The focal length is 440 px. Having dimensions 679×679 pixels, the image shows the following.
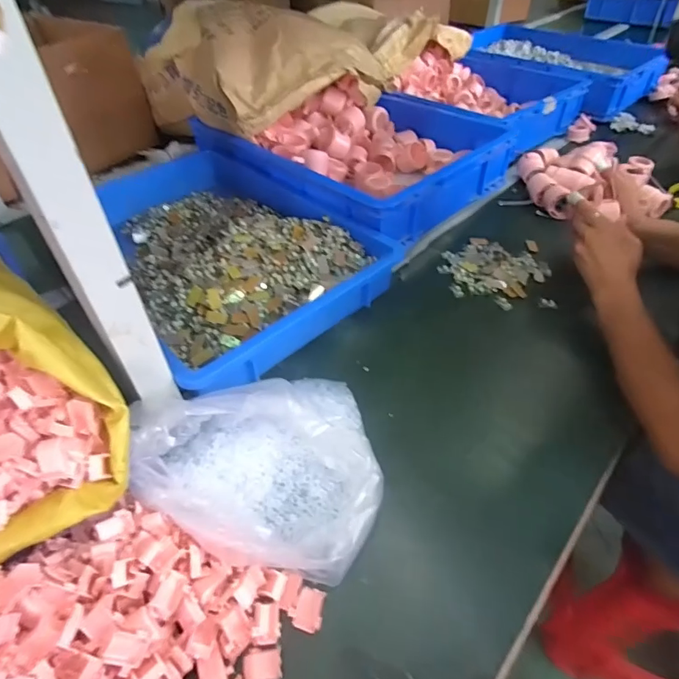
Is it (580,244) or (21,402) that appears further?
(580,244)

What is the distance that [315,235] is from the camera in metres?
0.697

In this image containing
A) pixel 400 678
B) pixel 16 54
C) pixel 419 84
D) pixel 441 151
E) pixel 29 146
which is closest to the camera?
pixel 16 54

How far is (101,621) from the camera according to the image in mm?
372

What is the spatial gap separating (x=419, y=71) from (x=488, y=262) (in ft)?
2.214

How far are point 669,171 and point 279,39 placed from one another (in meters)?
0.940

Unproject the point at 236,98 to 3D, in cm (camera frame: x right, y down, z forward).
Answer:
(-19.3, -45.7, 80.4)

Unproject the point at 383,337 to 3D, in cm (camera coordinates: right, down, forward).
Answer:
(7.7, -0.7, 75.9)

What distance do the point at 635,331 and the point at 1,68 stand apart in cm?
67.4

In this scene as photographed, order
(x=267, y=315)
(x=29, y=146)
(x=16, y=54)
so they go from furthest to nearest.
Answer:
(x=267, y=315)
(x=29, y=146)
(x=16, y=54)

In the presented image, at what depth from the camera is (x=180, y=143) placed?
3.412 feet

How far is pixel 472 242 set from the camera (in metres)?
0.807

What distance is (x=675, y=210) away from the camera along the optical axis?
0.881 meters

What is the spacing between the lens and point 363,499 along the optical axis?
454 millimetres

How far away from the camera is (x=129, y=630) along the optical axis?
37.1 centimetres

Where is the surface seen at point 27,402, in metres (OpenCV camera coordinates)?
(-0.274, 0.053, 0.397)

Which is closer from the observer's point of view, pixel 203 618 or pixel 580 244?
pixel 203 618

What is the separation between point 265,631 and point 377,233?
529mm

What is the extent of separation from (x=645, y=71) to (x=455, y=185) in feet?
2.896

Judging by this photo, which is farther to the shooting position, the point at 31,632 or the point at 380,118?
the point at 380,118

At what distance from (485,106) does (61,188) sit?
3.429 feet

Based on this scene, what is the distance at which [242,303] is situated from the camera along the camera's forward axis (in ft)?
2.091

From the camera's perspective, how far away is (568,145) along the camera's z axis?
1058 mm
